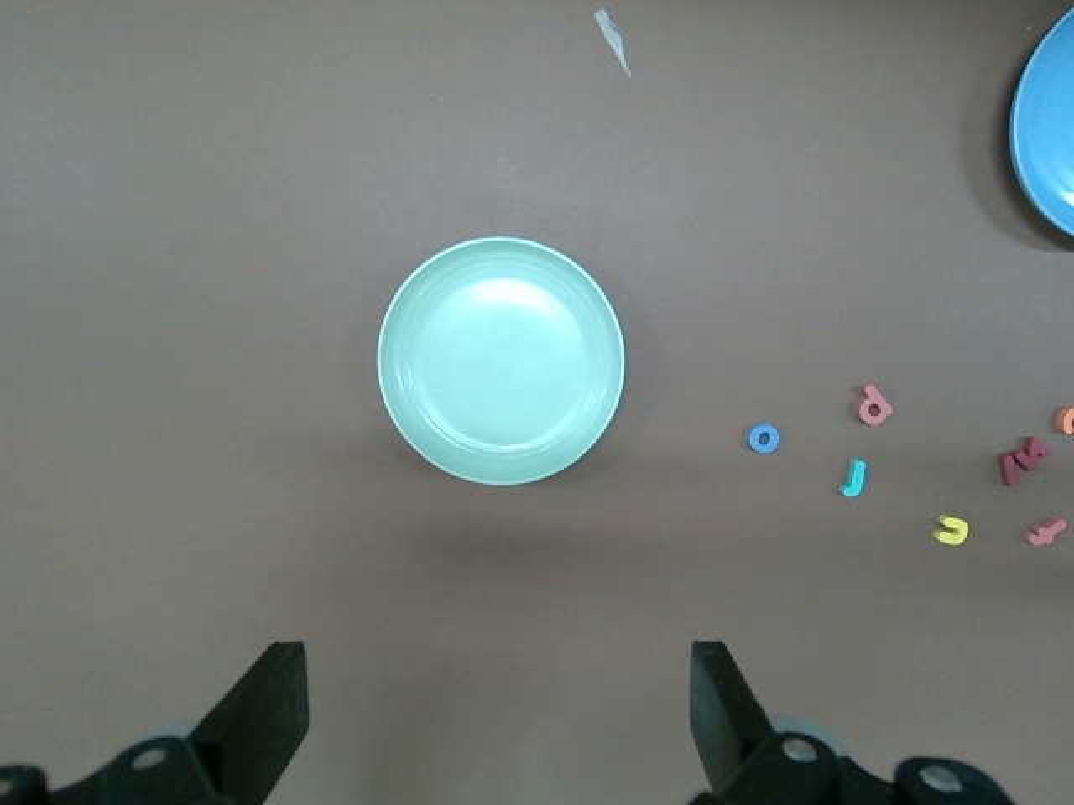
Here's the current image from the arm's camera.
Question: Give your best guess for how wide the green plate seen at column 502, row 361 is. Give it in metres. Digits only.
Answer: 0.198

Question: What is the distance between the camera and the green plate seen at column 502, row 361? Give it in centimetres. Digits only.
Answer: 53.9

